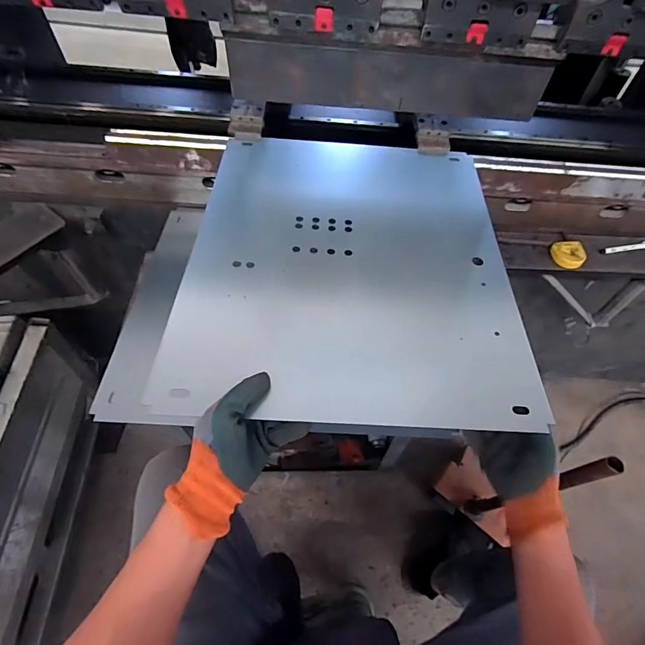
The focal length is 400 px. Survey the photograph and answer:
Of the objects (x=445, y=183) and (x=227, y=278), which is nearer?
(x=227, y=278)

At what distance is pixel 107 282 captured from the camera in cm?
100.9

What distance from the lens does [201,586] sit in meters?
0.54

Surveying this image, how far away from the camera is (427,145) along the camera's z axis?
735 millimetres

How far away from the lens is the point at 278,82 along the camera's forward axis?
62.6 centimetres

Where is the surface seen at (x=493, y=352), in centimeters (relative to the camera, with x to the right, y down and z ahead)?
(21.4, 3.6, 49.1)

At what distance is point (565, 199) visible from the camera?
77.0 centimetres

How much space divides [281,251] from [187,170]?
320 mm

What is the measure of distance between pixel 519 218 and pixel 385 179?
340 millimetres

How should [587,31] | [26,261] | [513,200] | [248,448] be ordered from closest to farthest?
1. [248,448]
2. [587,31]
3. [513,200]
4. [26,261]

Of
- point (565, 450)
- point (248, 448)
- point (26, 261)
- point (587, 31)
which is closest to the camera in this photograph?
point (248, 448)

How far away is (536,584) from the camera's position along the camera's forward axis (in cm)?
44.4

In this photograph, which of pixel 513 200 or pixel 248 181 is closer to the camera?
pixel 248 181

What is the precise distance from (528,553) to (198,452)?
1.271 feet

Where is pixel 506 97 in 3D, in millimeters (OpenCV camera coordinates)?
(305, -373, 633)

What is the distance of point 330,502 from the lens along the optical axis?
120.3 cm

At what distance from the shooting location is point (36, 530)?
899 millimetres

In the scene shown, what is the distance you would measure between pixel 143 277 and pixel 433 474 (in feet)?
3.09

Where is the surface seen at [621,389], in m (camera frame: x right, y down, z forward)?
(1.106, 0.245, 1.439)

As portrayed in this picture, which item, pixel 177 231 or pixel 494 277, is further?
pixel 177 231

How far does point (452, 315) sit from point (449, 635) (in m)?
0.50

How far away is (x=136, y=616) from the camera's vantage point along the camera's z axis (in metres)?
0.35

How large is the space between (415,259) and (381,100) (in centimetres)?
28.1
